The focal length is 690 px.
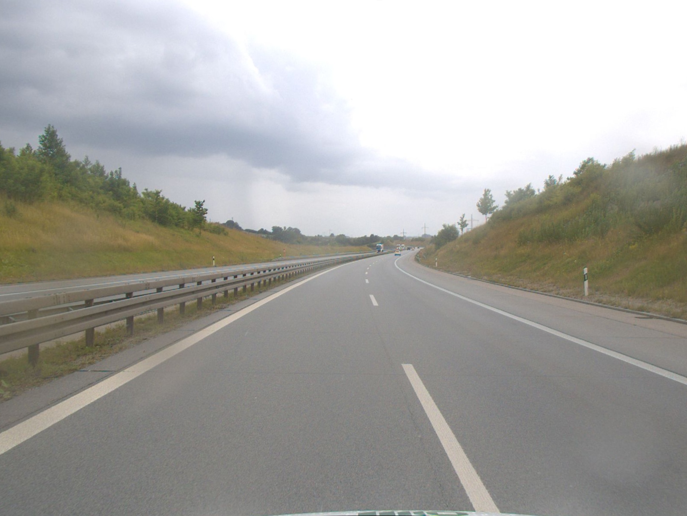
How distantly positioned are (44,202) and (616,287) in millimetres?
54329

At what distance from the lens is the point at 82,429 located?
6.10 meters

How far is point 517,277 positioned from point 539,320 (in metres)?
24.0

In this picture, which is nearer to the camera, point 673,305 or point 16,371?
point 16,371

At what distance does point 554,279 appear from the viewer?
3453cm

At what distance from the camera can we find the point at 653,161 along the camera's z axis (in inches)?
2490

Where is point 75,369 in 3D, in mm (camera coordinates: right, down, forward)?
(-3476, 1375, 9192)

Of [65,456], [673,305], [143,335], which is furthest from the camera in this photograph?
[673,305]

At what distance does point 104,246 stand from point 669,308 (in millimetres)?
50850

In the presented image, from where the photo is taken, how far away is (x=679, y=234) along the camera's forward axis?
28.6m

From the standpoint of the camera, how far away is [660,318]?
18.0 m

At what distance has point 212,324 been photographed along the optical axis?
1493cm

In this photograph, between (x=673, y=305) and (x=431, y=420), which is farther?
(x=673, y=305)

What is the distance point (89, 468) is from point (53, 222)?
60.4 metres

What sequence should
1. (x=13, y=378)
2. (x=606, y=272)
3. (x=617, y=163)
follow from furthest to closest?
(x=617, y=163)
(x=606, y=272)
(x=13, y=378)

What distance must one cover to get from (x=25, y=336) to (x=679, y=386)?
26.3 ft

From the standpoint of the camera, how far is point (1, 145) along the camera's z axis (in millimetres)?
62926

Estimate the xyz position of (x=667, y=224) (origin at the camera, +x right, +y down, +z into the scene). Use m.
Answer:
(14.40, -1.42, 30.16)

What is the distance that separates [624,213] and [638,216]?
7.30 feet

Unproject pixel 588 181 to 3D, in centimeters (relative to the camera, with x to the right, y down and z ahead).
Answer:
(2453, -732, 6822)

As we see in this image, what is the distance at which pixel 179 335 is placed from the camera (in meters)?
13.2

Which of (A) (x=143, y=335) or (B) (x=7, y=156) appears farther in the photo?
(B) (x=7, y=156)

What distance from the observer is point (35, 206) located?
5898 centimetres
